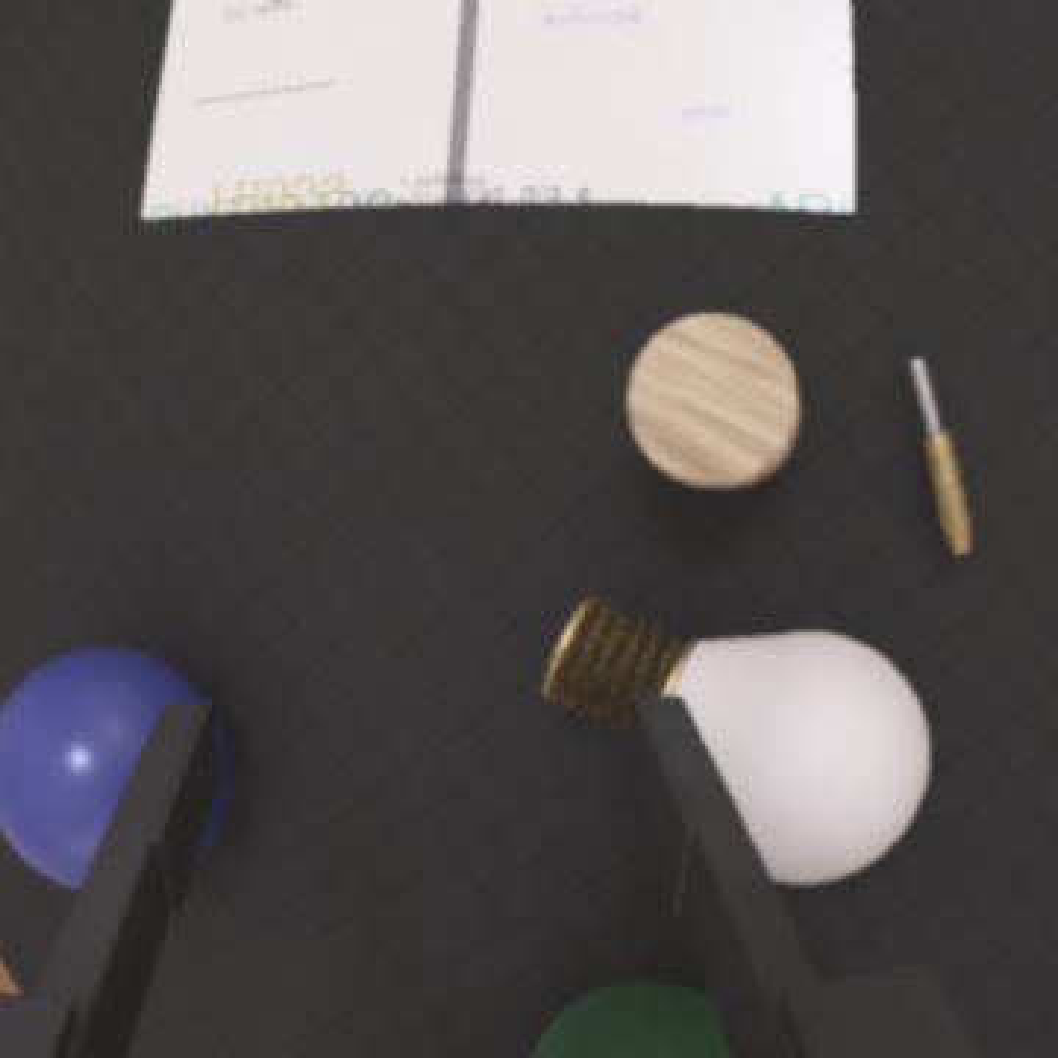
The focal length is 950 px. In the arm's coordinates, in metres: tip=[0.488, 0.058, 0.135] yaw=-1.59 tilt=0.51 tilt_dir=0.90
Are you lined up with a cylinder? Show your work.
Cylinder: at (715, 401)
Going straight down, the gripper lands at: (554, 656)
Error right in the picture ~ 0.045 m
Error up in the picture ~ 0.060 m
Picture right, in the arm's axes = (cos(yaw), sin(yaw)) = (cos(-1.59), sin(-1.59)) = (-0.019, -1.000)
Picture up, in the arm's axes = (-sin(yaw), cos(yaw)) = (1.000, -0.019)
Move = error right * picture right + error up * picture up = 0.045 * (-0.019, -1.000) + 0.060 * (1.000, -0.019) = (0.059, -0.046) m
New position = tip + move = (0.488, 0.058) + (0.059, -0.046) = (0.547, 0.012) m
Length of the move = sqrt(0.059**2 + (-0.046)**2) = 0.075 m
Lined up (within 0.02 m)? 0.075 >= 0.02, so no
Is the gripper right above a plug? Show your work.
Plug: at (941, 468)
Going straight down, the gripper lands at: (554, 656)
Error right in the picture ~ 0.094 m
Error up in the picture ~ 0.047 m
Picture right, in the arm's axes = (cos(yaw), sin(yaw)) = (cos(-1.59), sin(-1.59)) = (-0.019, -1.000)
Picture up, in the arm's axes = (-sin(yaw), cos(yaw)) = (1.000, -0.019)
Move = error right * picture right + error up * picture up = 0.094 * (-0.019, -1.000) + 0.047 * (1.000, -0.019) = (0.045, -0.095) m
New position = tip + move = (0.488, 0.058) + (0.045, -0.095) = (0.533, -0.037) m
Length of the move = sqrt(0.045**2 + (-0.095)**2) = 0.105 m
Lined up (within 0.02 m)? 0.105 >= 0.02, so no
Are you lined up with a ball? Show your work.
Ball: at (80, 753)
Going straight down, the gripper lands at: (554, 656)
Error right in the picture ~ -0.102 m
Error up in the picture ~ -0.021 m
Picture right, in the arm's axes = (cos(yaw), sin(yaw)) = (cos(-1.59), sin(-1.59)) = (-0.019, -1.000)
Picture up, in the arm's axes = (-sin(yaw), cos(yaw)) = (1.000, -0.019)
Move = error right * picture right + error up * picture up = -0.102 * (-0.019, -1.000) + (-0.021) * (1.000, -0.019) = (-0.019, 0.102) m
New position = tip + move = (0.488, 0.058) + (-0.019, 0.102) = (0.469, 0.160) m
Length of the move = sqrt((-0.019)**2 + 0.102**2) = 0.104 m
Lined up (within 0.02 m)? 0.104 >= 0.02, so no
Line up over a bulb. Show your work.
Bulb: at (771, 730)
Going straight down, the gripper lands at: (554, 656)
Error right in the picture ~ 0.057 m
Error up in the picture ~ -0.003 m
Picture right, in the arm's axes = (cos(yaw), sin(yaw)) = (cos(-1.59), sin(-1.59)) = (-0.019, -1.000)
Picture up, in the arm's axes = (-sin(yaw), cos(yaw)) = (1.000, -0.019)
Move = error right * picture right + error up * picture up = 0.057 * (-0.019, -1.000) + (-0.003) * (1.000, -0.019) = (-0.004, -0.057) m
New position = tip + move = (0.488, 0.058) + (-0.004, -0.057) = (0.484, 0.001) m
Length of the move = sqrt((-0.004)**2 + (-0.057)**2) = 0.057 m
Lined up before the move (within 0.02 m)? 0.057 >= 0.02, so no
